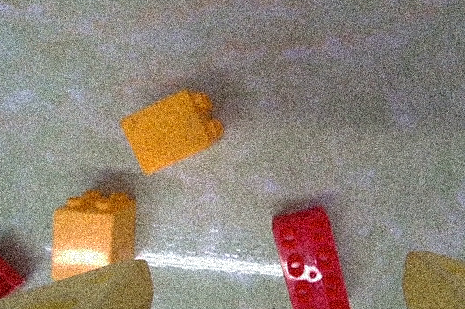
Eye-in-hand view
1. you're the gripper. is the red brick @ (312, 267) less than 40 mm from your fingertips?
No
